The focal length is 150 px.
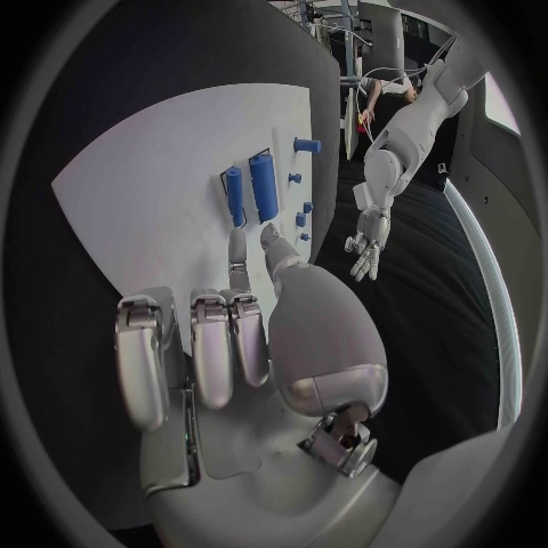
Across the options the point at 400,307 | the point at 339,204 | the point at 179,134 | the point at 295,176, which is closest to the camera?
the point at 179,134

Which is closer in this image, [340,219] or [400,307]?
[400,307]

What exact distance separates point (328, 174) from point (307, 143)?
33.9 centimetres

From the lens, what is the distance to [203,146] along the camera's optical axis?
4.45 inches

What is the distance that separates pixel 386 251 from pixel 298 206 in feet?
3.67

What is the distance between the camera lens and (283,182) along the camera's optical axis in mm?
231

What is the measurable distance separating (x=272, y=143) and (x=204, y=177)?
11.6 cm

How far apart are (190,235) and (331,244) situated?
4.034 feet

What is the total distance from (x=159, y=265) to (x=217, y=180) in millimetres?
84

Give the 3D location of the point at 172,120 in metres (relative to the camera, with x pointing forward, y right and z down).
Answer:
(0.083, -0.076, -0.096)

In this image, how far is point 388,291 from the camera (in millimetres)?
832

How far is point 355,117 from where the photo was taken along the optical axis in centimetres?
118.9

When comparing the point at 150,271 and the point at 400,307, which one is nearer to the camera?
the point at 150,271

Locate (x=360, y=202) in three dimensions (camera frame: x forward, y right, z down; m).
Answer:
(0.320, 0.219, -0.137)

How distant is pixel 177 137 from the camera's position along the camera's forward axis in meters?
0.09

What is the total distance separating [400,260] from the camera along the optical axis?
94.0cm

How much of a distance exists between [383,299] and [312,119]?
0.92m

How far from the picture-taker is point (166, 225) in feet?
0.35

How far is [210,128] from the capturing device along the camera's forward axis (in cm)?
11.2

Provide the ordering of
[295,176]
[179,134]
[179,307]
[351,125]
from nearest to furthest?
[179,134] < [179,307] < [295,176] < [351,125]

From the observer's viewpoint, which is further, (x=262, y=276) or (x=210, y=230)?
(x=262, y=276)

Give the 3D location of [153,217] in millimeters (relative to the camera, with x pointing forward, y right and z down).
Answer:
(95, -89, -34)

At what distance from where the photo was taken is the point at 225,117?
0.391ft
